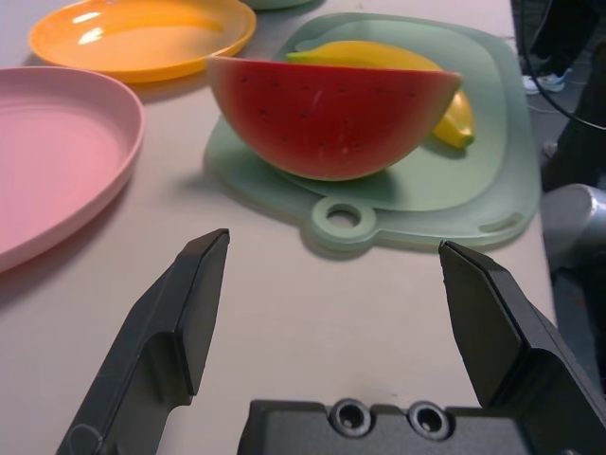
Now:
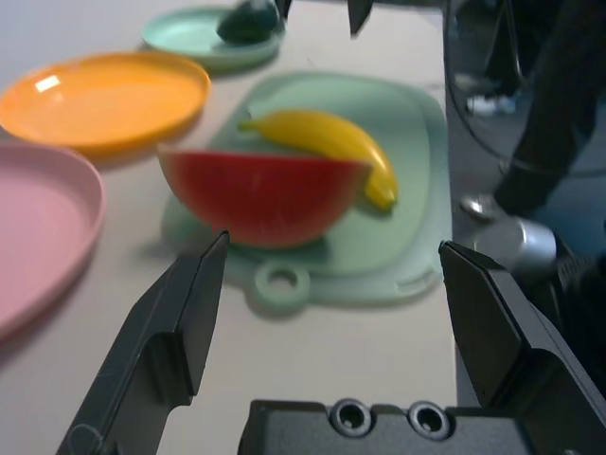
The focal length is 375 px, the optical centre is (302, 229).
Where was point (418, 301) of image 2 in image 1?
[503, 249]
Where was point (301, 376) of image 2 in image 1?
[369, 322]
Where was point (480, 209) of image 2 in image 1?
hidden
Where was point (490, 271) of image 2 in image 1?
on the gripper
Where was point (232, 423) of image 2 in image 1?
[289, 368]
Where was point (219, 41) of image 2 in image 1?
out of view
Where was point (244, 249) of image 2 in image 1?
[298, 183]
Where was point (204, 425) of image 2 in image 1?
[255, 367]
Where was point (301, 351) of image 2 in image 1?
[368, 294]
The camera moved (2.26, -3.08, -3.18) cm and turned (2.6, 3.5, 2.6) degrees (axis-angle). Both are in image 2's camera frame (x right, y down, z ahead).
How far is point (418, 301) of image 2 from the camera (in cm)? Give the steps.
Same point in image 1: (503, 249)
Lens distortion: small
With the camera's turn undone = (503, 249) rotated by (-2.6, -3.5, -2.6) degrees = (476, 257)
Disparity in x = 476 − 418 = 58 px
Pixels from centre = 476 − 302 = 174 px
Depth = (focal length × move right − pixels from centre × move ahead) ÷ disparity = (375 × 2.26 − 174 × (-3.18)) ÷ 58 = (847.5 − (-553.32)) ÷ 58 = 1400.82 ÷ 58 = 24.2 cm
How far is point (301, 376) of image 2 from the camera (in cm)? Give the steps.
Same point in image 1: (369, 322)
Lens distortion: small
With the camera's turn undone = (369, 322) rotated by (-2.6, -3.5, -2.6) degrees = (351, 337)
Disparity in x = 351 − 301 = 50 px
Pixels from centre = 351 − 302 = 49 px
Depth = (focal length × move right − pixels from centre × move ahead) ÷ disparity = (375 × 2.26 − 49 × (-3.18)) ÷ 50 = (847.5 − (-155.82)) ÷ 50 = 1003.32 ÷ 50 = 20.1 cm
